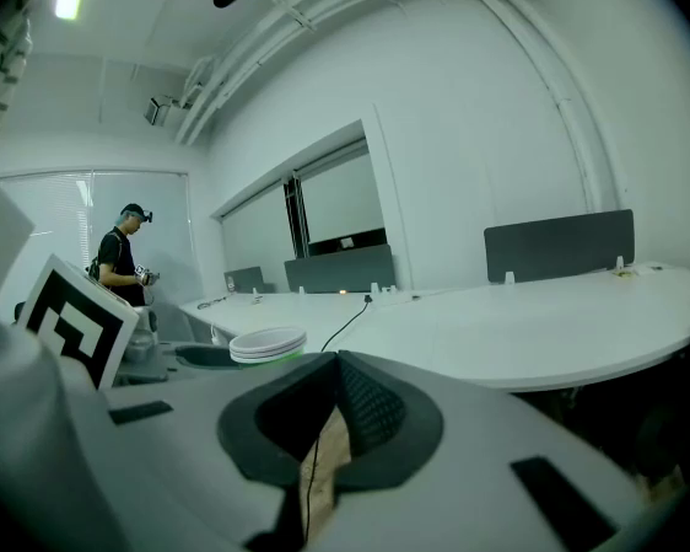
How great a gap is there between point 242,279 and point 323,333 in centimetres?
140.7

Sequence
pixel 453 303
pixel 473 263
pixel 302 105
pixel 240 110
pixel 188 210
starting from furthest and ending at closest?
pixel 188 210
pixel 240 110
pixel 302 105
pixel 473 263
pixel 453 303

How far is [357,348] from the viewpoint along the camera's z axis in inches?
19.21

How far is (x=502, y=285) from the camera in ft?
2.17

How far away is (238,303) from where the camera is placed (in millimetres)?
1323

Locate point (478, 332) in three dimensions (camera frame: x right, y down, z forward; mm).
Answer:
(344, 150, 419)

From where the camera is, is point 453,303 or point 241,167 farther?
point 241,167

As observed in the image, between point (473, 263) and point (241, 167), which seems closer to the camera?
point (473, 263)

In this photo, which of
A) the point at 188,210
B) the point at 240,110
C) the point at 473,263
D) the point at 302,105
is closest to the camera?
the point at 473,263

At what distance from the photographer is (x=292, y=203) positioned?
4.784ft

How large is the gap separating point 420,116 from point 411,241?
0.67 metres

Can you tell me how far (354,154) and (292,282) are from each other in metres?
1.00

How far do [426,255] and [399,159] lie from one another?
0.52 metres

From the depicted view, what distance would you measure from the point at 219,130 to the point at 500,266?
2958mm

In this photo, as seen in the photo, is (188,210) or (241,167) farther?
(188,210)

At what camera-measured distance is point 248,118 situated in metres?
1.34

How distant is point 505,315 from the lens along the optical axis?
1.481 ft

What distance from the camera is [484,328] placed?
0.42 meters

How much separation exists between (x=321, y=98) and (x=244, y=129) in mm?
950

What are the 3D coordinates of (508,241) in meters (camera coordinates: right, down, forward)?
(0.668, -0.129, 0.612)

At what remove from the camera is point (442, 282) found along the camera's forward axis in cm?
88.3

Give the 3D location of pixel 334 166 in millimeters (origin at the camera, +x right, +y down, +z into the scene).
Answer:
(-74, -796, 1227)

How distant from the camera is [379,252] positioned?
0.92 m
